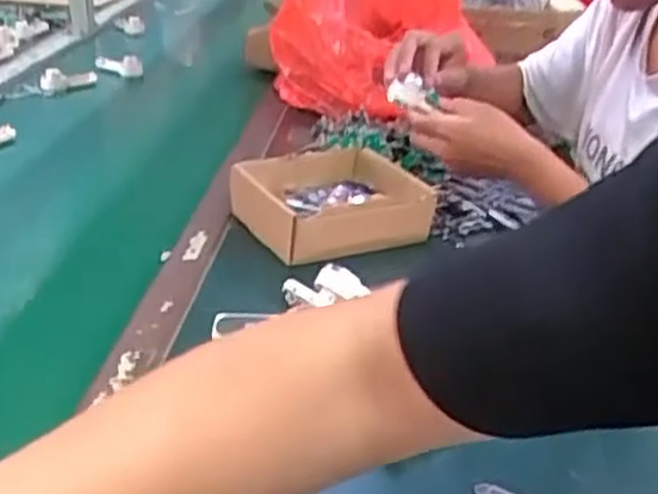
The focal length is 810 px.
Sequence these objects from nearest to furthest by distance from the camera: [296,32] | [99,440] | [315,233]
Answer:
1. [99,440]
2. [315,233]
3. [296,32]

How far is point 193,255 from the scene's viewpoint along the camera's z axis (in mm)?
771

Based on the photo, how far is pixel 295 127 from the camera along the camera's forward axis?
1113 millimetres

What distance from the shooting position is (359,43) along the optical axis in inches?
45.11

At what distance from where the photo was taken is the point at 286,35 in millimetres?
1257

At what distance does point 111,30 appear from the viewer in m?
1.486

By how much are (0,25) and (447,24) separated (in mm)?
738

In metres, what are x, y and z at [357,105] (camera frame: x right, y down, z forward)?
(0.035, -0.188, 1.123)

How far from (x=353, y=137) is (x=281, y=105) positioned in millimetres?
204

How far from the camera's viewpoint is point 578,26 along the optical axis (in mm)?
1072

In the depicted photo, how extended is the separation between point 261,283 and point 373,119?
0.433 meters

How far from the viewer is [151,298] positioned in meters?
0.683

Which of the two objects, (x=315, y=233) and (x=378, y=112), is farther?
(x=378, y=112)

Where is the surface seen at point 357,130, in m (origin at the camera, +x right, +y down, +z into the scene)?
(0.034, -0.147, 1.066)

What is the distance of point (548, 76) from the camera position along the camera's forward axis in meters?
1.136

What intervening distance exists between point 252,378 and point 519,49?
3.718ft

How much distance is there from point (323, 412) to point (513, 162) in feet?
1.800

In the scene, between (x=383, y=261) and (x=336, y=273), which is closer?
(x=336, y=273)

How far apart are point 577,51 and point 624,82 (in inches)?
4.23

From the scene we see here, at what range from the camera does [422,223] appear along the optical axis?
0.821m

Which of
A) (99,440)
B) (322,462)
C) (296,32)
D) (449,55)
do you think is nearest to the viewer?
(99,440)

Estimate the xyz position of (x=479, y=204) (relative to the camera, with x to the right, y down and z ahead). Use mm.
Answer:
(165, -45, 936)
